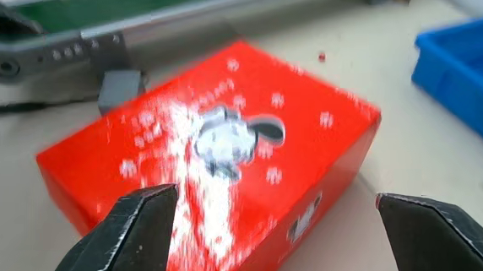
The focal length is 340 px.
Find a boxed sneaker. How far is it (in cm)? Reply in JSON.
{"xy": [260, 143], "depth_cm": 24.0}
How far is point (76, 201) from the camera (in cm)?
20.2
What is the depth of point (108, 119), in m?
0.246
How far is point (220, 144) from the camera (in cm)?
23.8
